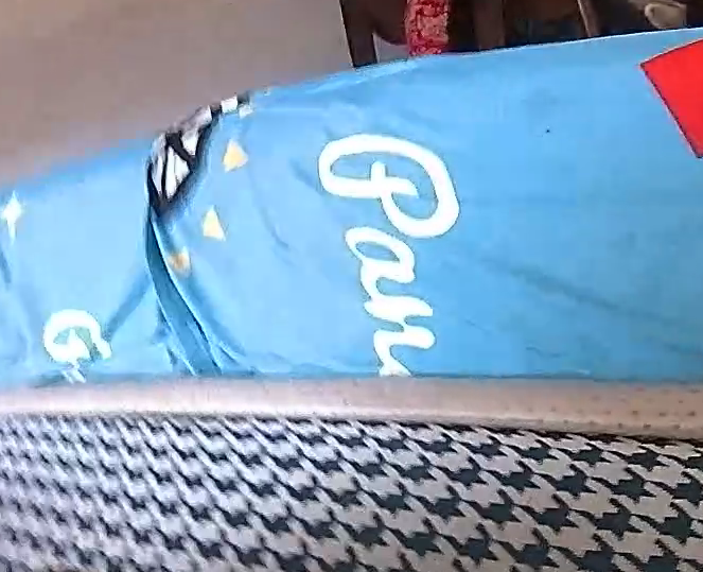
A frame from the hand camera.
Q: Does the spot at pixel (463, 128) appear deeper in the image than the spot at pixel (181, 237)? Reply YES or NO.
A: NO
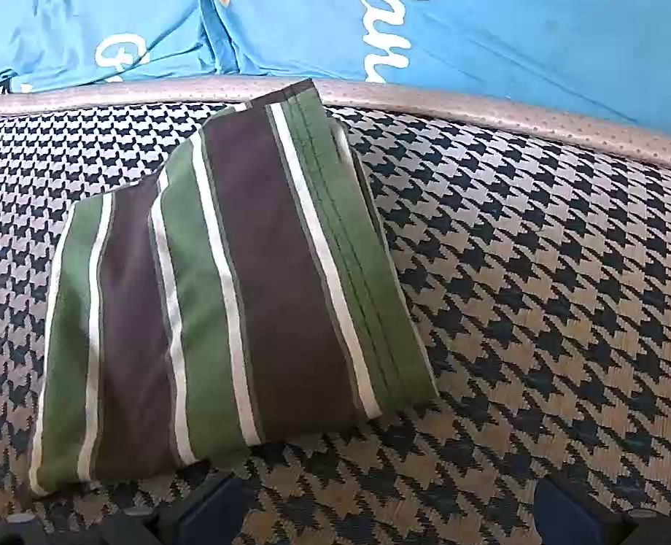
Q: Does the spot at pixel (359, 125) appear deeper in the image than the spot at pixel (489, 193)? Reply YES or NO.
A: YES
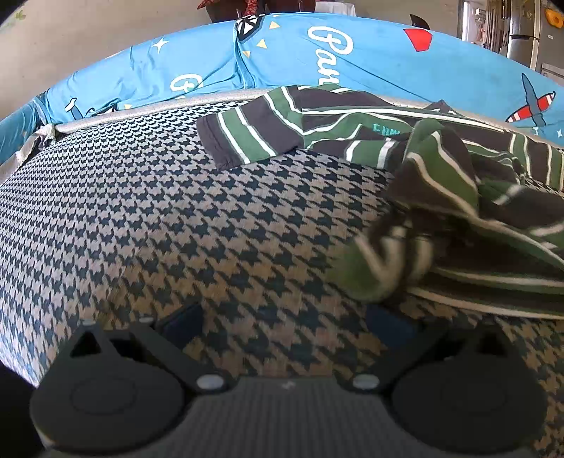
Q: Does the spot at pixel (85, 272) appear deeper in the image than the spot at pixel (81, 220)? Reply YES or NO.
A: NO
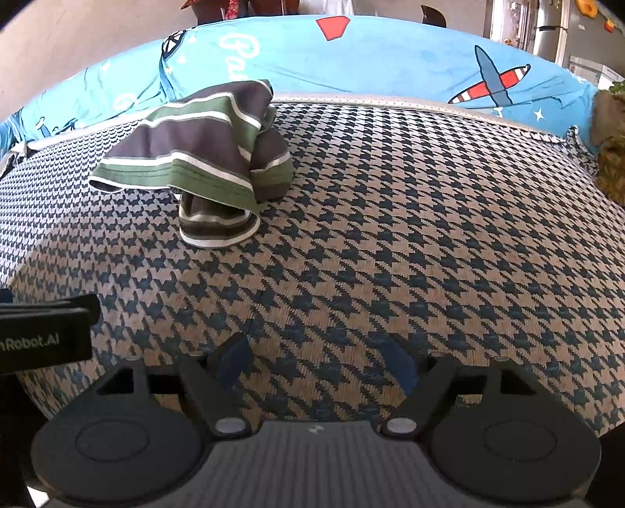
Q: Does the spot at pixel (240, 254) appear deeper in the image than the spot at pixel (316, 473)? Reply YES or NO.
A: YES
